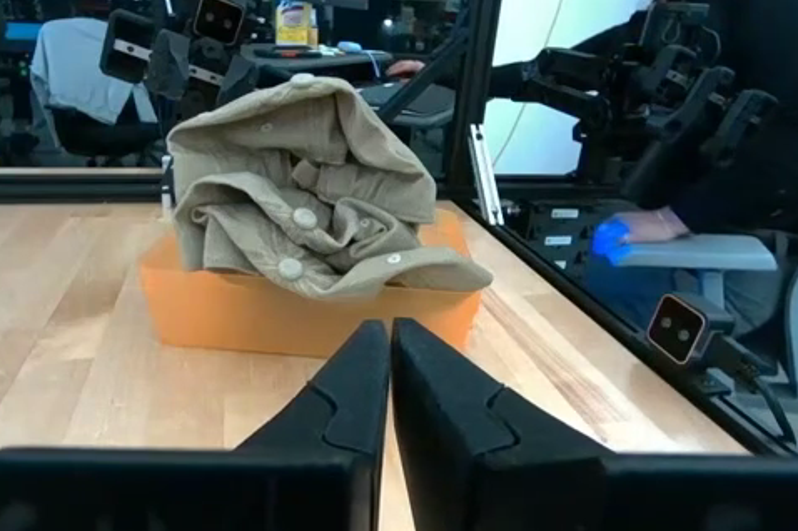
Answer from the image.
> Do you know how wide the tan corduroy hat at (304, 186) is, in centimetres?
18.0 cm.
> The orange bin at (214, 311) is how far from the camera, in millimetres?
413 mm.
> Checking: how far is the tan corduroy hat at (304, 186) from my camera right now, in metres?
0.424 m.
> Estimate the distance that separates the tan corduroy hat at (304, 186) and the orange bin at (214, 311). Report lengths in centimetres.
11.9 cm.
